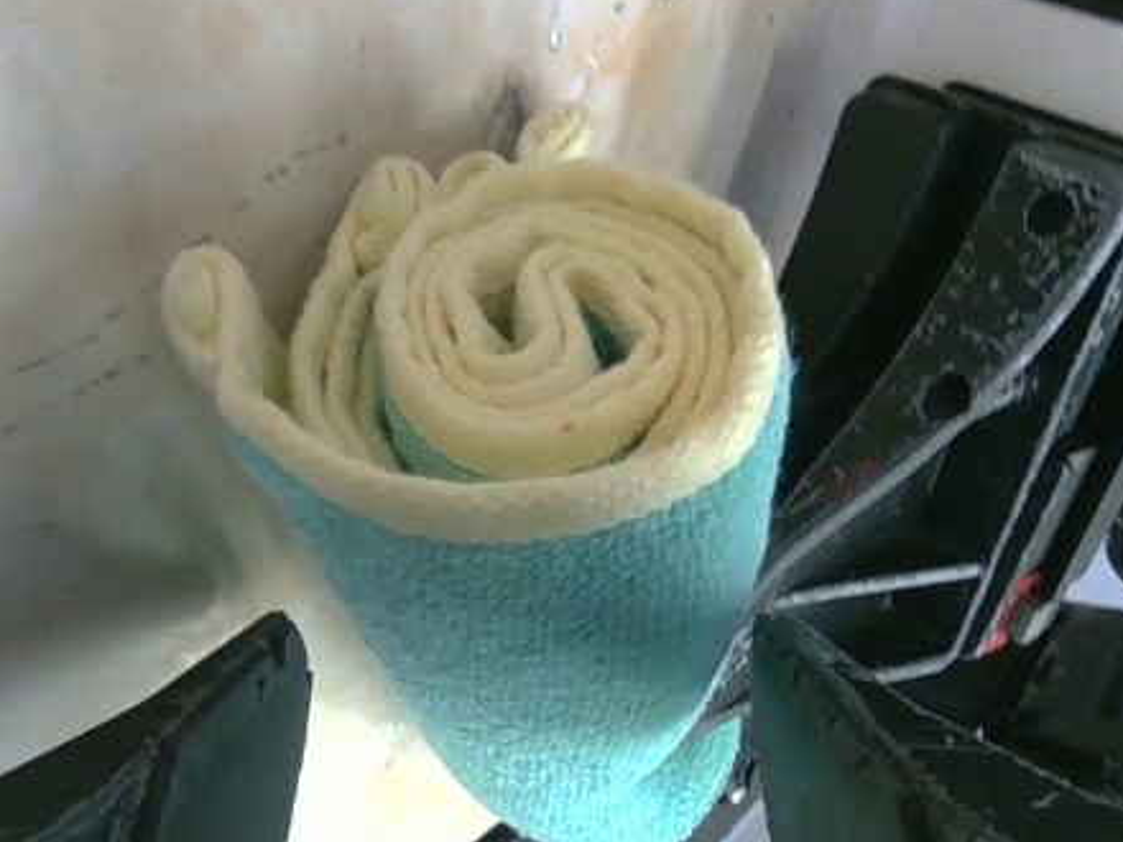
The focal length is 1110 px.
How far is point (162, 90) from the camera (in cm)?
10.9
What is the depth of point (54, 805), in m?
0.08
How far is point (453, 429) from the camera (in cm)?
11.4
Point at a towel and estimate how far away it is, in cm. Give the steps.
Pixel: (504, 422)
Opposite edges: (340, 598), (785, 348)
Apparent size = √((785 - 340)² + (598 - 348)²) = 510 px
True size ≈ 5.7 cm
Distance = focal length · true size / apparent size = 1110 · 5.7 / 510 = 12.4 cm
